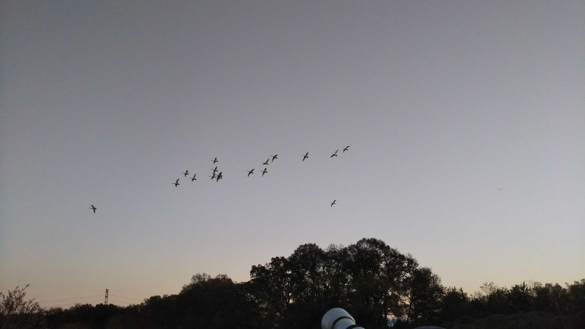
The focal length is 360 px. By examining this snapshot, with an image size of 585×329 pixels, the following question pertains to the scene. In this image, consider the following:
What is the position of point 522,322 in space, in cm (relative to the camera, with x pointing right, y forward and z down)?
(2247, 3519, 1545)

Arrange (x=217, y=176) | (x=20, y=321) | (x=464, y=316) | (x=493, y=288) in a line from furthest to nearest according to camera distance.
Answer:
(x=493, y=288), (x=464, y=316), (x=217, y=176), (x=20, y=321)

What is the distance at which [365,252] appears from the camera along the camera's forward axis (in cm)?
5856

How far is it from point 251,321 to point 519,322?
42553mm

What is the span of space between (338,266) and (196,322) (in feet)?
116

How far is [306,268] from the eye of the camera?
61.7m

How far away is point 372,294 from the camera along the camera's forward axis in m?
53.7

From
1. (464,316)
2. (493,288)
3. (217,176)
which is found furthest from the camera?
(493,288)

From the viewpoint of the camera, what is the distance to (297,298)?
190 ft

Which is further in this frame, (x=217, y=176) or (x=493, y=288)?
(x=493, y=288)

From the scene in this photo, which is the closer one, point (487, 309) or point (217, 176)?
point (217, 176)

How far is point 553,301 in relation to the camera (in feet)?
152

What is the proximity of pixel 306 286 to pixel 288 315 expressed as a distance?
5.21 m

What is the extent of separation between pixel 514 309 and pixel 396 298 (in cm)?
1796

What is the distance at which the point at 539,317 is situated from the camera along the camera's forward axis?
116ft

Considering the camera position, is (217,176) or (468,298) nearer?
(217,176)

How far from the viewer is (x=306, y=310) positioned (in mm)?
55656

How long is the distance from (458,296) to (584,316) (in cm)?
3091

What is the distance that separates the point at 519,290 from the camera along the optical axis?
186 feet

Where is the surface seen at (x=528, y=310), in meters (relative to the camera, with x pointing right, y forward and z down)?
(34.01, 51.84, 21.03)

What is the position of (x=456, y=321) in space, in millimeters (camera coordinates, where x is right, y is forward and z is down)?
(21719, 47656, 20810)

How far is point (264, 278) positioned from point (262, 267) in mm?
2383

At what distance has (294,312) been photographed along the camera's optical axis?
56.6 metres
